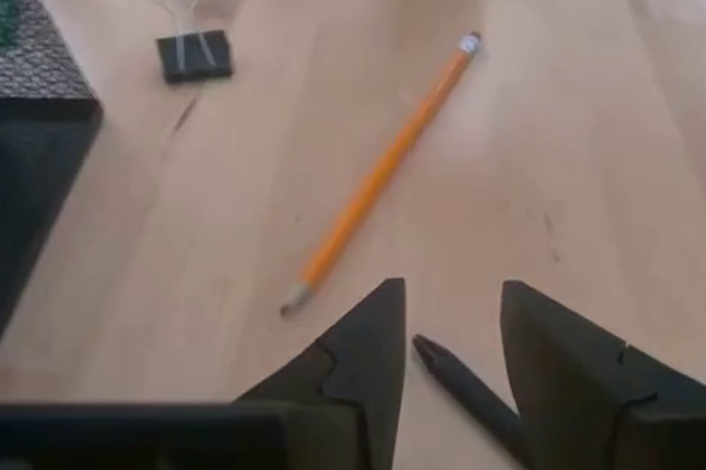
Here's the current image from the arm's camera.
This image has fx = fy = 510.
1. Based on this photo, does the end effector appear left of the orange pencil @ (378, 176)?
No
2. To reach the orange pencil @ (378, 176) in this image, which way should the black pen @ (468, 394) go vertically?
Up
